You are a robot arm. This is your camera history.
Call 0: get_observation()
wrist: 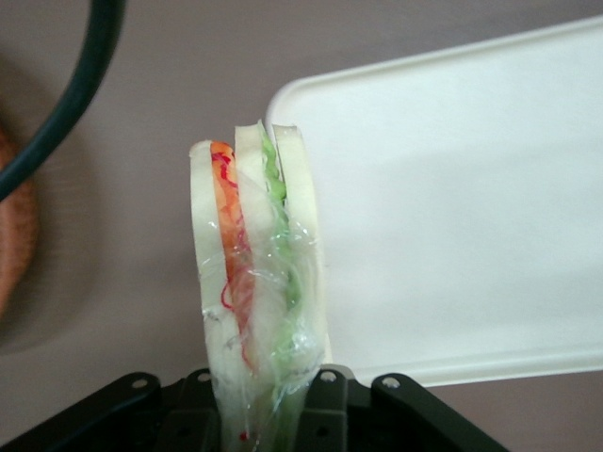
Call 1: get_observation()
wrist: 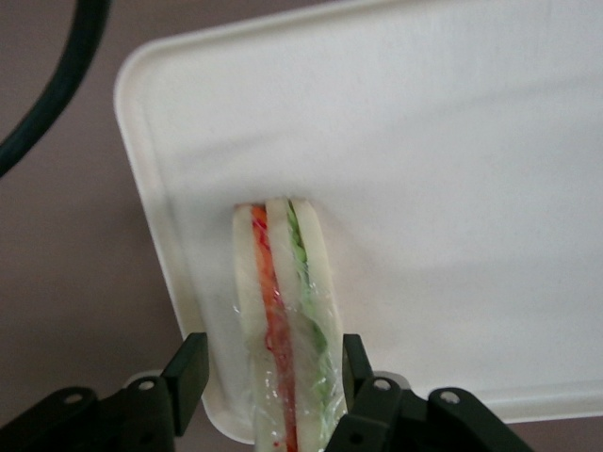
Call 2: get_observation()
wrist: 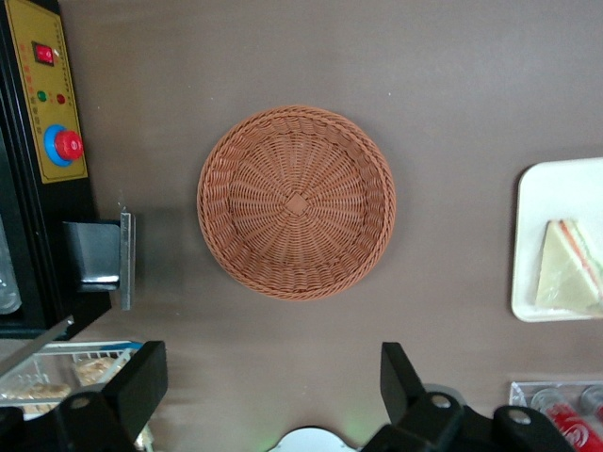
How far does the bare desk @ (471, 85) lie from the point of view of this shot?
52.8 cm.
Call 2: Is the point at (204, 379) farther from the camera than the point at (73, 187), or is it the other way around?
The point at (204, 379).
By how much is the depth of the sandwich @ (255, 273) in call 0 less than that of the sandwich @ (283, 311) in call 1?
4.9 cm.
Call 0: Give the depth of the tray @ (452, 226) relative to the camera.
29.5 cm.
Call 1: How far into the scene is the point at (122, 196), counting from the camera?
22.7 cm.
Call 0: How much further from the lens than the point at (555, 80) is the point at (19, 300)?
7.8 cm.
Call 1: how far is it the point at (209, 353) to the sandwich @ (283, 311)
10.1 cm.
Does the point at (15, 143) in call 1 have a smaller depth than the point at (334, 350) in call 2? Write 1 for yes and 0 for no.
1
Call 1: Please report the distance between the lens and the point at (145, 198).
21.9 cm.
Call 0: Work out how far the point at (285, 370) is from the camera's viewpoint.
11.3 cm.
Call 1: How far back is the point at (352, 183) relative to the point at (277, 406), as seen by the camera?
4.1 cm.
